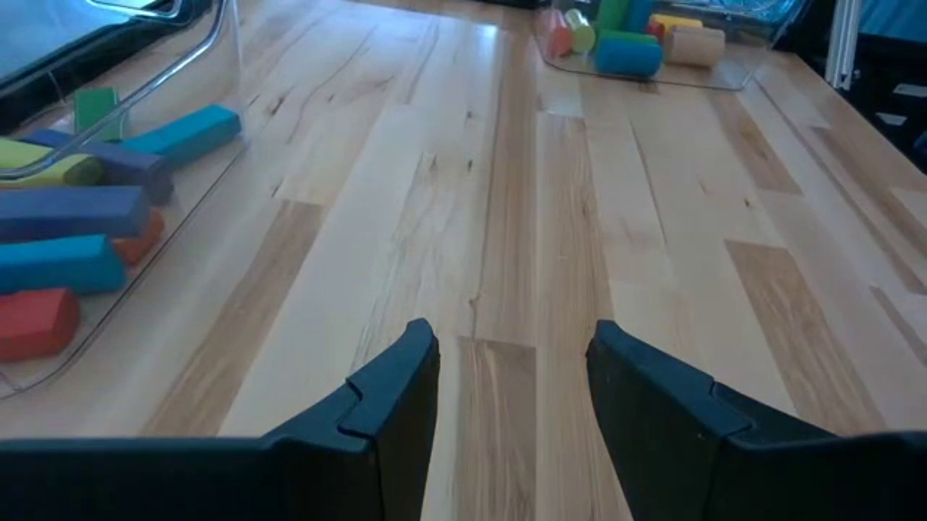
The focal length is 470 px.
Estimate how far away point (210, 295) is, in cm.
23.2
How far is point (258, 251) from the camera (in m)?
0.256
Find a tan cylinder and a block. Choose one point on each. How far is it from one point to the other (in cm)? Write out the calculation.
Tan cylinder: at (693, 44), depth ≈ 50.7 cm
Block: at (39, 313), depth ≈ 19.7 cm
Difference in the image plane ≈ 50.1 cm
Depth difference = 50.7 - 19.7 = 31.0 cm
Total distance = sqrt(difference in the image plane^2 + depth difference^2) = sqrt(50.1^2 + 31.0^2) = 58.9 cm
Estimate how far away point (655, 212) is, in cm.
32.2
